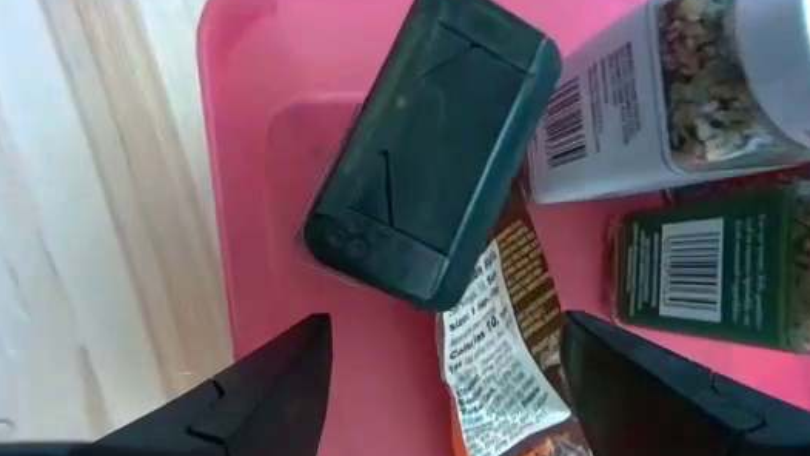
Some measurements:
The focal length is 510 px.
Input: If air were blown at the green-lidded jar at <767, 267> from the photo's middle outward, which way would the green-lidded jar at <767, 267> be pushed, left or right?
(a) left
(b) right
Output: (b)
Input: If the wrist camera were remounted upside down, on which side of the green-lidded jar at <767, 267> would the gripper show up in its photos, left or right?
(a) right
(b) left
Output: (a)
